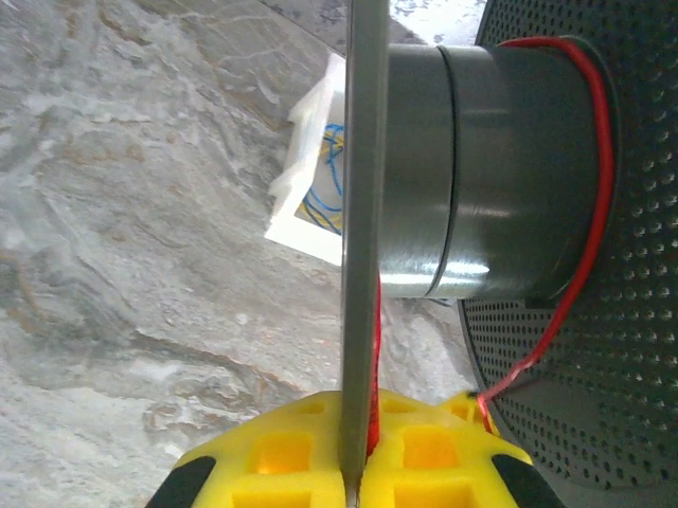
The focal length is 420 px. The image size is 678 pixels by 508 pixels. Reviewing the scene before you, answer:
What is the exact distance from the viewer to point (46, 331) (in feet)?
0.95

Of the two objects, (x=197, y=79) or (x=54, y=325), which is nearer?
(x=54, y=325)

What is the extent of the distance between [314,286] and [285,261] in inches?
1.54

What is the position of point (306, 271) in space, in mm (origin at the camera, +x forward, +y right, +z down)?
(421, -38, 17)

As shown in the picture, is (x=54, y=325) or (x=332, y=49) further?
(x=332, y=49)

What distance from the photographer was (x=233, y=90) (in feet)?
1.36

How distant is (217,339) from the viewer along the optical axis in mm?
358

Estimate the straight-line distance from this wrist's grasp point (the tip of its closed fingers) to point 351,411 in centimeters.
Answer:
4.0

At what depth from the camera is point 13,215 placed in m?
0.29

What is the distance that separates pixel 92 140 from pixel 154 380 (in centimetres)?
19.8

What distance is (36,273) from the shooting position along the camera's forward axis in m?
0.29

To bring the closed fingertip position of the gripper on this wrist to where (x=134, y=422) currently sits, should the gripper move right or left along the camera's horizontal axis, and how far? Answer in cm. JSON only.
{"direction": "left", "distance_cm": 15.9}

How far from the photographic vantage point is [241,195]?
396 millimetres

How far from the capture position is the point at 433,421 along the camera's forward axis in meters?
0.07

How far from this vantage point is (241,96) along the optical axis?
0.42 meters

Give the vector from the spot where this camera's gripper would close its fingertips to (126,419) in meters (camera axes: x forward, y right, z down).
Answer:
(0.214, -0.164, 0.088)

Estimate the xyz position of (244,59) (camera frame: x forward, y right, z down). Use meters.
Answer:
(0.428, -0.104, -0.202)

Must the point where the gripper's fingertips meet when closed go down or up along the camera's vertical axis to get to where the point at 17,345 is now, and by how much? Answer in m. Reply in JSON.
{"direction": "down", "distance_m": 0.027}

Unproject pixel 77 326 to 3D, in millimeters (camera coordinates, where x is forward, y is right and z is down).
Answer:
(301, -195, 53)

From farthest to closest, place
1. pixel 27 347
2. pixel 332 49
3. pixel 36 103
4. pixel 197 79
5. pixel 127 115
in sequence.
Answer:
1. pixel 332 49
2. pixel 197 79
3. pixel 127 115
4. pixel 36 103
5. pixel 27 347

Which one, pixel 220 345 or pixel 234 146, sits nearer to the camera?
pixel 220 345

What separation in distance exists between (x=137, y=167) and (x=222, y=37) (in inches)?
6.76

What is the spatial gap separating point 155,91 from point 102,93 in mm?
43

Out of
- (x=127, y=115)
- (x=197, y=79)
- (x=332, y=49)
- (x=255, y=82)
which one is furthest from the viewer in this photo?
(x=332, y=49)

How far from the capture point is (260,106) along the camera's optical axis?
1.404 ft

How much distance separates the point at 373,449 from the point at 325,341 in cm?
36.0

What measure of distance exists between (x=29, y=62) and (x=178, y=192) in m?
0.14
